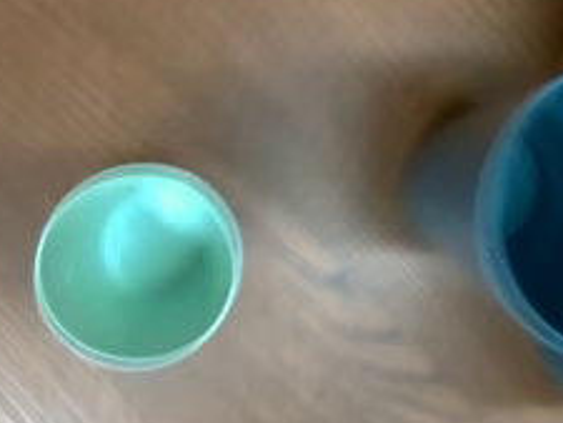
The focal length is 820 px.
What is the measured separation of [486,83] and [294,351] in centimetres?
16.2

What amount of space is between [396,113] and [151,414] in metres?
0.19

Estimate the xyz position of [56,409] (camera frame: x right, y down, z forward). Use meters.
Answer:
(-0.109, 0.096, 0.397)

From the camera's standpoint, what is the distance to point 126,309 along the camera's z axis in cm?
37.1

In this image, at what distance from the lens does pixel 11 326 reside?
393 millimetres

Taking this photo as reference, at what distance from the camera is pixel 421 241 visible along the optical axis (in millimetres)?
402

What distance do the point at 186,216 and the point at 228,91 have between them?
6.3cm

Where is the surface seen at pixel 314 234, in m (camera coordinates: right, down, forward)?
(0.016, 0.011, 0.399)

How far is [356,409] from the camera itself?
406mm

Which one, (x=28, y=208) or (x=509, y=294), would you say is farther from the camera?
(x=28, y=208)

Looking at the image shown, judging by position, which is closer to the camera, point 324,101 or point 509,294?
point 509,294

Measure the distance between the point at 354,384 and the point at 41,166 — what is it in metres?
0.18

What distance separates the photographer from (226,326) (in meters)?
0.40

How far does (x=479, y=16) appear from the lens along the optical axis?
396mm

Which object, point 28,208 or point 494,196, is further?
point 28,208

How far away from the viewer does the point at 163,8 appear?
0.39 metres

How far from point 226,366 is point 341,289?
6.8cm

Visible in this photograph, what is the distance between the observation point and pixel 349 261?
40.1 centimetres

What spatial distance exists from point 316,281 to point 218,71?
11.2 cm

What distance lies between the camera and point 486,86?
0.40 metres

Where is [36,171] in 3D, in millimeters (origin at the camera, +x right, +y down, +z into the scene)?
(-117, -19, 388)
